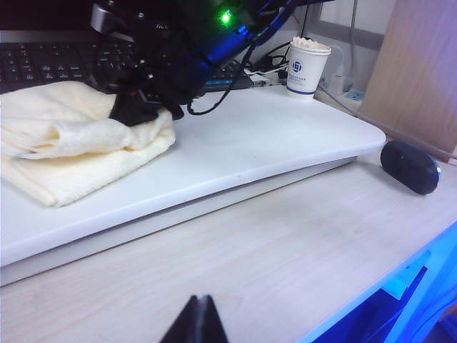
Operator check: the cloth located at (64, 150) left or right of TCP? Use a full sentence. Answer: The lateral correction needed for the cloth located at (64, 150) is to the left.
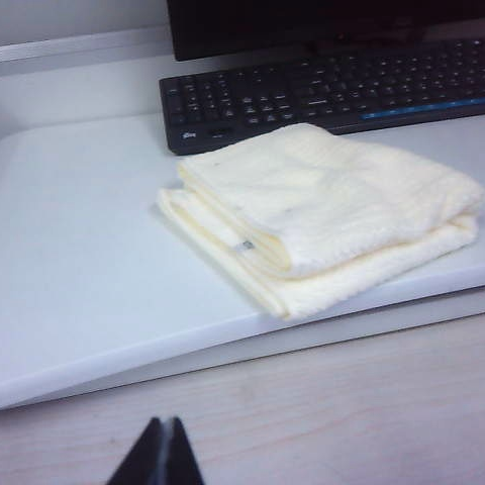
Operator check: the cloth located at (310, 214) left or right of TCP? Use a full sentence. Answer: The lateral correction needed for the cloth located at (310, 214) is to the right.
